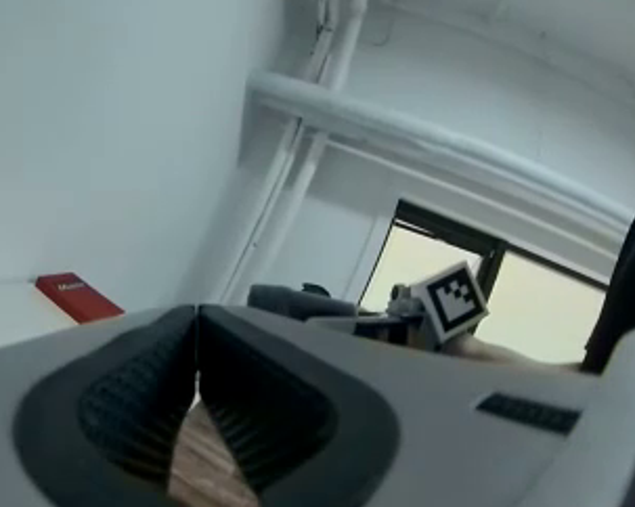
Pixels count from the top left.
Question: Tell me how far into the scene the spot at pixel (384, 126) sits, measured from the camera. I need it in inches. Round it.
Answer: Approx. 69 in.

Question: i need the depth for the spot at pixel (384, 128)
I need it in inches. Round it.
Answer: Approx. 69 in.

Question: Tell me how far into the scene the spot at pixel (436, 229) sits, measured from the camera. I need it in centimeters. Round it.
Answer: Approx. 249 cm.

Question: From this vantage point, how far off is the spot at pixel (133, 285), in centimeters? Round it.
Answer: Approx. 140 cm.

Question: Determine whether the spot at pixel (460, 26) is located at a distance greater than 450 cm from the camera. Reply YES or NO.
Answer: NO.

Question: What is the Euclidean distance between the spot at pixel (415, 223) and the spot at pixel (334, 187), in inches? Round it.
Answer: Approx. 27 in.

